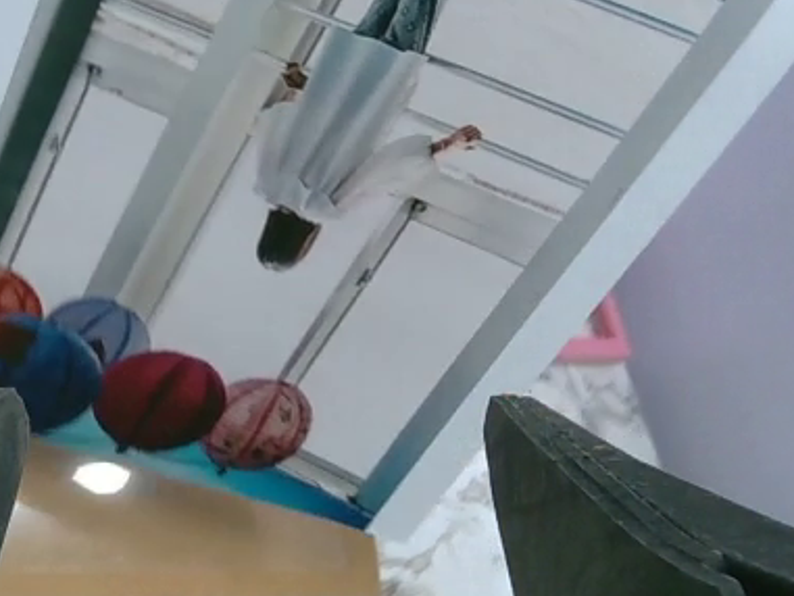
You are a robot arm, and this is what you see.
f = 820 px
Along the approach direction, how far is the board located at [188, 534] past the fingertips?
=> approximately 0.12 meters
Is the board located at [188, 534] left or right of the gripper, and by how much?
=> 0.06 meters left
